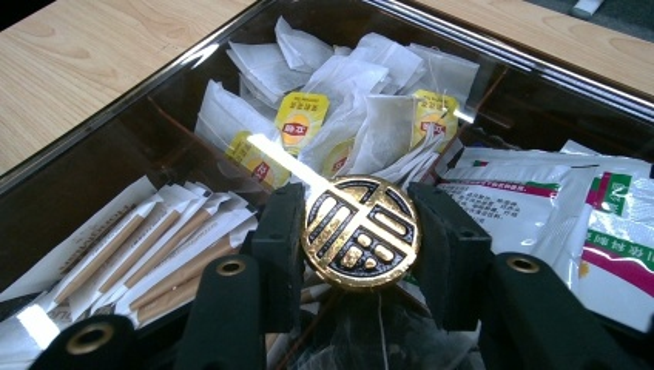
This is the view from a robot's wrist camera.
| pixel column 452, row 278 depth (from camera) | 73 millimetres |
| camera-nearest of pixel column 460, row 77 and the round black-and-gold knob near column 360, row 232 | the round black-and-gold knob near column 360, row 232 |
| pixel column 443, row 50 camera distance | 178 millimetres |
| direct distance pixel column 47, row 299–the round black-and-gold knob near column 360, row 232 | 135 millimetres |
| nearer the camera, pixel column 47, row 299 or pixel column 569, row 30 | pixel column 47, row 299 |
